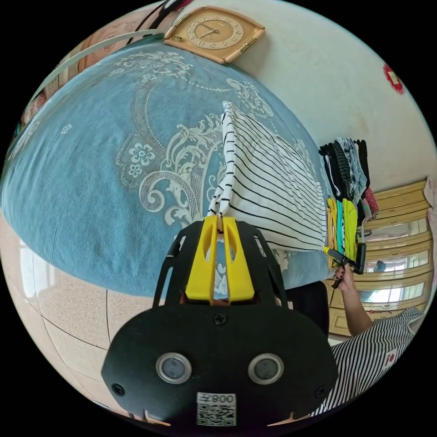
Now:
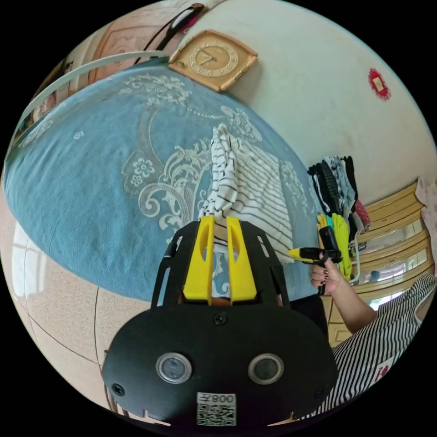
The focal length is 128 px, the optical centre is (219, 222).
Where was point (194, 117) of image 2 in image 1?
[197, 90]
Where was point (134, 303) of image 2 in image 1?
hidden
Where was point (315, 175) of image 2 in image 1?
[326, 156]
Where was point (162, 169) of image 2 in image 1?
[163, 154]
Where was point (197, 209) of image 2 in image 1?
[206, 198]
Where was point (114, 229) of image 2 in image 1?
[116, 230]
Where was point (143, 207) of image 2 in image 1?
[145, 202]
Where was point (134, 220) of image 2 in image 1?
[136, 217]
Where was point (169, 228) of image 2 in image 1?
[176, 222]
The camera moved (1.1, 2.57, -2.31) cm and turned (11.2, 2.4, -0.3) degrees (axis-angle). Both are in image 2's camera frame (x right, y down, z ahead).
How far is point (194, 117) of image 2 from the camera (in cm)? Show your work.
Same point in image 1: (197, 90)
Lens distortion: too large to triangulate
Depth ~ 32.0 cm
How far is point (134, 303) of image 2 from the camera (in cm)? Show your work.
Same point in image 1: hidden, so can't triangulate
Depth ~ 51.7 cm
